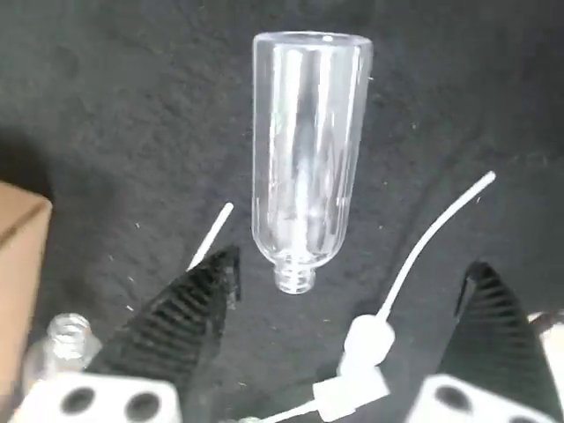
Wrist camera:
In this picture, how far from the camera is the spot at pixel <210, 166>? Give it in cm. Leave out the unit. 18.7
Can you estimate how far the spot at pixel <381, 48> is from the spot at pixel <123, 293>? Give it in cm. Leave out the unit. 18.4
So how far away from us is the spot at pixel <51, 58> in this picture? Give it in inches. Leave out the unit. 6.5
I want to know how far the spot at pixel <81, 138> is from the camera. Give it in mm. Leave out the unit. 182
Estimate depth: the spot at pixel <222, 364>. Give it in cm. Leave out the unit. 25.5
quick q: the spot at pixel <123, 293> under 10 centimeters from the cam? No
